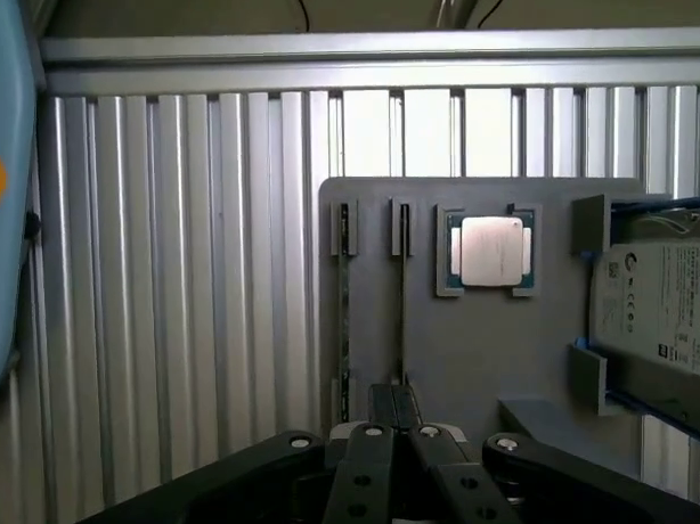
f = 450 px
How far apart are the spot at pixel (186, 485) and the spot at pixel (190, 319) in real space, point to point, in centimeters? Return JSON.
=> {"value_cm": 22.8}
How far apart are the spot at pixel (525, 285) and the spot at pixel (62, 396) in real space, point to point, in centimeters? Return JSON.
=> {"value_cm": 31.4}
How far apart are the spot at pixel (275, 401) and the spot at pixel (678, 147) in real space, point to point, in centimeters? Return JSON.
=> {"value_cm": 31.4}
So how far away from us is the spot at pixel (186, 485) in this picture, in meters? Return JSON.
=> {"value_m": 0.084}
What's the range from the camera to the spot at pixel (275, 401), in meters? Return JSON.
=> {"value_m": 0.298}
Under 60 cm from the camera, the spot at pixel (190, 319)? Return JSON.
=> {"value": true}
